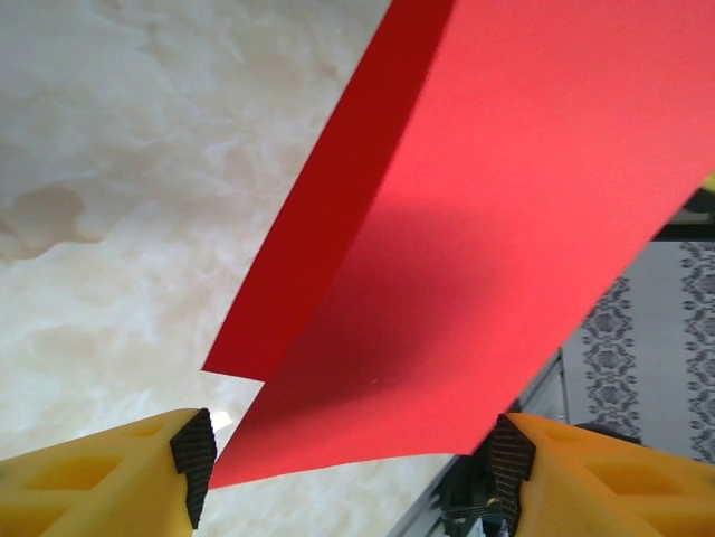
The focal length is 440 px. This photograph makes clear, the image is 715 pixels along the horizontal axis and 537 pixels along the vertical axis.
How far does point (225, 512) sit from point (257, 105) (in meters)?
0.236

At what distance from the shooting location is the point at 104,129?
0.199 metres

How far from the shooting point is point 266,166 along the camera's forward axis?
271 mm

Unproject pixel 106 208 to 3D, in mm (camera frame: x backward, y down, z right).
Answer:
(-199, -29, -111)

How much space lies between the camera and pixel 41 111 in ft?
0.594

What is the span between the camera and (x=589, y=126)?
87mm

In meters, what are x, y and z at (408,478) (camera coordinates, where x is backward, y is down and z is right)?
(-0.376, 0.177, 0.050)

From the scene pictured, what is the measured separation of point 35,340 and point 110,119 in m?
0.103

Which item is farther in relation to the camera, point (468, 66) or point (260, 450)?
point (260, 450)

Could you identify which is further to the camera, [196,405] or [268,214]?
[268,214]

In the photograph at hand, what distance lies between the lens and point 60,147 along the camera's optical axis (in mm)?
186

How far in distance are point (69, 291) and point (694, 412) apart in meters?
0.771

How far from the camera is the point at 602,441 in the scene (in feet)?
0.248

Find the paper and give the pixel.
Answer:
[514,224]

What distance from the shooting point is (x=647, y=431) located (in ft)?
2.175

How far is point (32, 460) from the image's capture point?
6.8cm

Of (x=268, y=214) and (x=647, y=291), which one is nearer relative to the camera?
(x=268, y=214)
